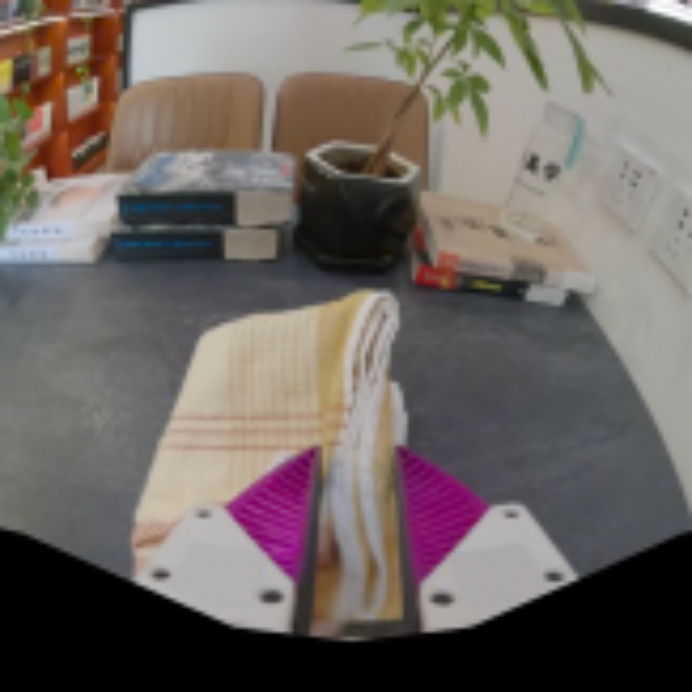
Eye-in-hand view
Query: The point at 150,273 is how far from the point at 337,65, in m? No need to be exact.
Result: ~1.19 m
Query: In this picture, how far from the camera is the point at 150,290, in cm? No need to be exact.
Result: ~35 cm
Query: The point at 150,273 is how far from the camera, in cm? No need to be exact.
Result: ~37 cm
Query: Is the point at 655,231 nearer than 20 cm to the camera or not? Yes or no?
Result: No
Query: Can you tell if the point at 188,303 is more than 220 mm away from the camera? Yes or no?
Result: Yes
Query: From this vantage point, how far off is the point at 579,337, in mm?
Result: ~393 mm
